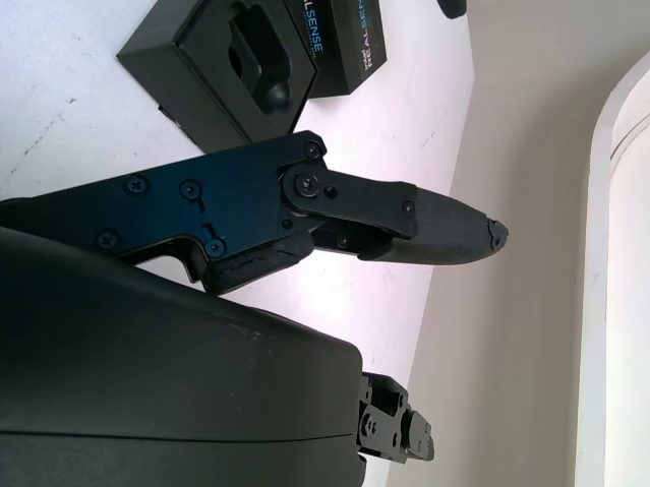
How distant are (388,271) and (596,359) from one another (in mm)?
348

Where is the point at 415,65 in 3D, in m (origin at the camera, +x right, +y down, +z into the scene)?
(0.126, -0.248, 0.553)

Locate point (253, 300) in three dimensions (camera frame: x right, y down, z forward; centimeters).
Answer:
(-5.1, 4.1, 28.7)

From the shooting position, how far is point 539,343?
0.669 m

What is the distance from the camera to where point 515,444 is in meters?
0.627

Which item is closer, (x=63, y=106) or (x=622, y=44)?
(x=63, y=106)

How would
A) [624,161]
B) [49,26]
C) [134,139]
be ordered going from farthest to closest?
[624,161], [134,139], [49,26]

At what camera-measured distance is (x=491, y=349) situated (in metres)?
0.686

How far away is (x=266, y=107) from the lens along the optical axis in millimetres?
216

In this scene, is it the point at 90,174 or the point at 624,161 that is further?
the point at 624,161

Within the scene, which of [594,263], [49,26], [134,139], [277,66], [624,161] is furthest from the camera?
[624,161]

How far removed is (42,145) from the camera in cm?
15.6

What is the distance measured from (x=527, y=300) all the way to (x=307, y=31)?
2.028ft

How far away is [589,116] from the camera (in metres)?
0.804

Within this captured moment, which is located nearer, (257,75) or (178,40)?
(178,40)

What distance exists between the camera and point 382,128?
18.50 inches

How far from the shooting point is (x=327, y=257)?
381 mm

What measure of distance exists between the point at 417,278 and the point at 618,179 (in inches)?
17.75

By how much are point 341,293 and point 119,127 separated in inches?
10.87

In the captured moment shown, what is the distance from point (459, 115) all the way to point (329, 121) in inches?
23.07

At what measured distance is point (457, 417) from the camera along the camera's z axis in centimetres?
66.1

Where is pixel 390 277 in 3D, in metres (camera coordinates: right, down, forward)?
(0.090, 0.046, 0.549)

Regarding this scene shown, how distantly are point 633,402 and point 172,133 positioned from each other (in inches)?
30.00
